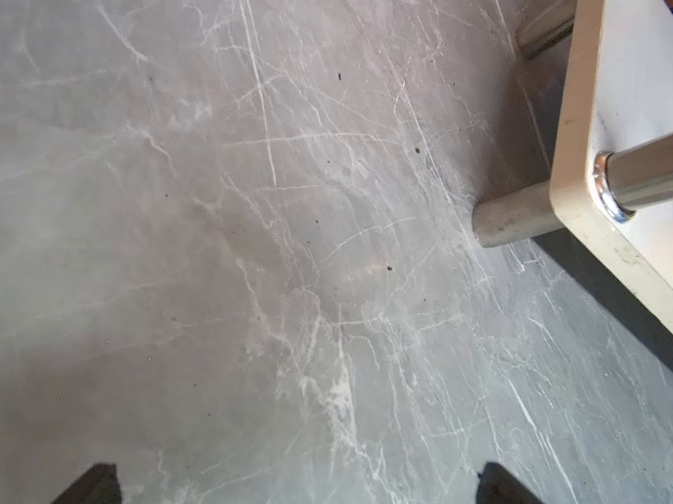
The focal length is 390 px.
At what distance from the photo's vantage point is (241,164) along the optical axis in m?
0.16

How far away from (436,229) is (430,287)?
0.101ft

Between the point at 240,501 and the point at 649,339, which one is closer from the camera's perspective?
the point at 240,501

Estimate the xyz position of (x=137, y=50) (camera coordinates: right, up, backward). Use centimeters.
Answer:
(-7.7, 7.2, -14.5)

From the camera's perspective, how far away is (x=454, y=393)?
20.2cm

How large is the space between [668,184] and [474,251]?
0.282 feet

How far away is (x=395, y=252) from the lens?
199 millimetres

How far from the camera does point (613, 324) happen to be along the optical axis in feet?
0.99

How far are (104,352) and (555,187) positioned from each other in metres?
0.19

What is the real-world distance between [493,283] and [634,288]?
63 mm

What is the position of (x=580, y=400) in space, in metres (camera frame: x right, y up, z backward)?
(0.151, -0.088, -0.260)

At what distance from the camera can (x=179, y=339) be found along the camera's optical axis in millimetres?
133

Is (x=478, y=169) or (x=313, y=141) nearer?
(x=313, y=141)

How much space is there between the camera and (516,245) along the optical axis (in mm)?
256

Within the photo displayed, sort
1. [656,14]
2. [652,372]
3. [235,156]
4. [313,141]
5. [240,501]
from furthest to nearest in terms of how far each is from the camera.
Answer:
[652,372] → [656,14] → [313,141] → [235,156] → [240,501]

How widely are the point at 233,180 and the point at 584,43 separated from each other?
0.20 m

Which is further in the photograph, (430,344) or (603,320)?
(603,320)

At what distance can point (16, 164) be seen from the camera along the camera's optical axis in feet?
0.38

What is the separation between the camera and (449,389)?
20.0 centimetres

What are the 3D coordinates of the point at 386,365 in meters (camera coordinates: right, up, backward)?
(0.022, -0.049, -0.181)

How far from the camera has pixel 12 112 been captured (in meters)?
0.12

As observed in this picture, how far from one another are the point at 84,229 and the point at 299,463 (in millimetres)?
112

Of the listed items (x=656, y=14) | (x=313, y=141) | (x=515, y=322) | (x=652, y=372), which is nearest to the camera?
(x=313, y=141)
